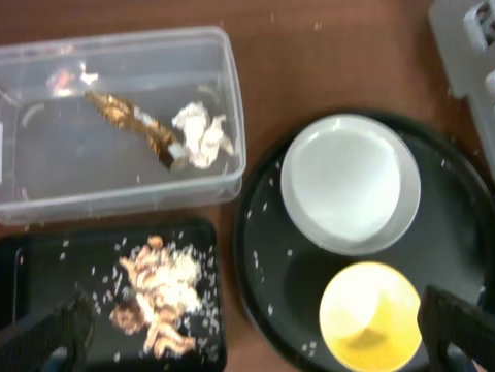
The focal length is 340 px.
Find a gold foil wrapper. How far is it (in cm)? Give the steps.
Location: (125, 115)
Endpoints: (96, 91), (186, 162)
Apparent size = √((186 − 96)² + (162 − 91)²) = 115 px
Actual size ≈ 14.9 cm
Depth = focal length × actual size ÷ apparent size = 340 × 14.9 ÷ 115 = 44.1 cm
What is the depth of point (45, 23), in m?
0.504
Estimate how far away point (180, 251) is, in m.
0.432
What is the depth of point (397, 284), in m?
0.401
